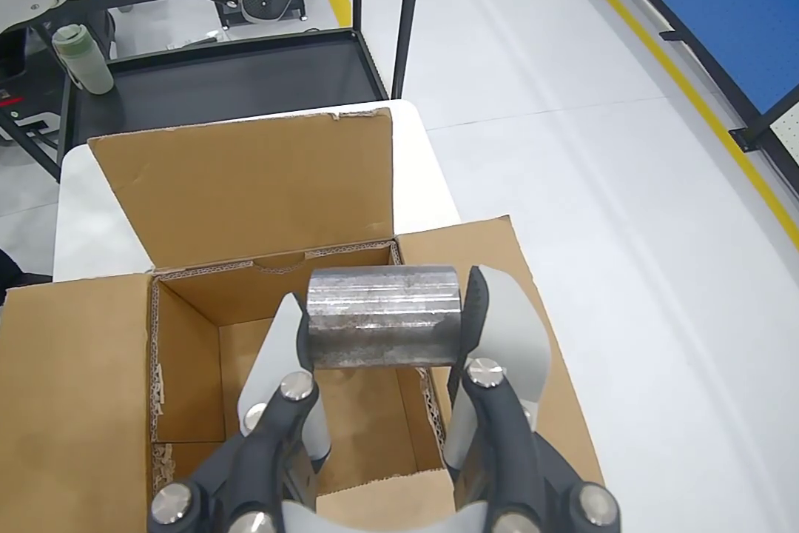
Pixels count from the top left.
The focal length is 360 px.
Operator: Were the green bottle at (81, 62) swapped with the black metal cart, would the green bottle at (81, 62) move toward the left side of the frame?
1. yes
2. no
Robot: 2.
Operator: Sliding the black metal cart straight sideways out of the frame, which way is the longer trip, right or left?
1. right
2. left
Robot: 1.
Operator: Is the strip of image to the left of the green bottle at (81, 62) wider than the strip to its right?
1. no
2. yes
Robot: 1.
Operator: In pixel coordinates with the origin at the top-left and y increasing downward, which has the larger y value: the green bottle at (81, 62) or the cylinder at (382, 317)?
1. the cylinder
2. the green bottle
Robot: 1.
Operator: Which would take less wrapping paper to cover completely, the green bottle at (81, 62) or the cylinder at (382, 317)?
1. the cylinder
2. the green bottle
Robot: 1.
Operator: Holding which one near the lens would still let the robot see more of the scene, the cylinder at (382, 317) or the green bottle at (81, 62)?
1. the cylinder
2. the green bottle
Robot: 1.
